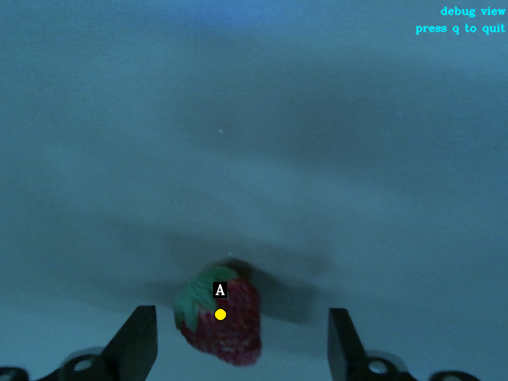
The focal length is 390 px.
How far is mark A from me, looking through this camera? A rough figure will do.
142 millimetres
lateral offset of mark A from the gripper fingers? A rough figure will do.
left 8 millimetres
